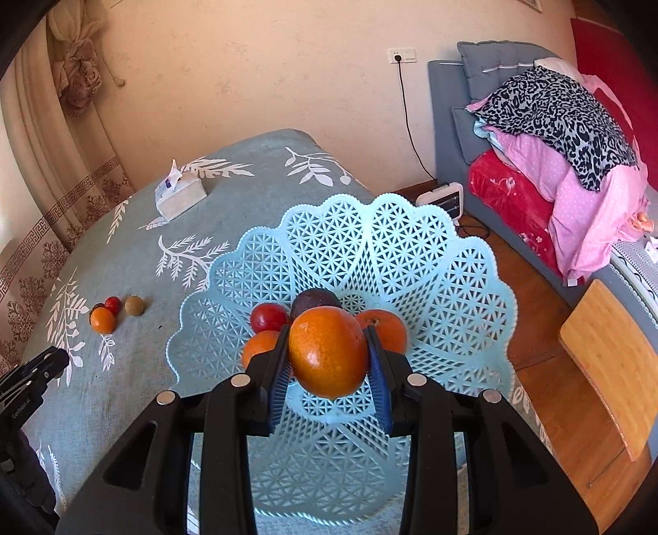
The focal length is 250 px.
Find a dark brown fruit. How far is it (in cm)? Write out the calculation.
Location: (311, 298)
Edges: (291, 307), (336, 295)
Apparent size = sqrt((336 - 291)**2 + (307 - 295)**2) = 47 px
Real size ~ 3.4 cm
Distance from the camera = focal length * real size / apparent size = 250 * 3.4 / 47 = 18.1 cm
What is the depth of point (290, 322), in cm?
18.5
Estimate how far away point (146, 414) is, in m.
0.052
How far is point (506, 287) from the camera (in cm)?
10.6
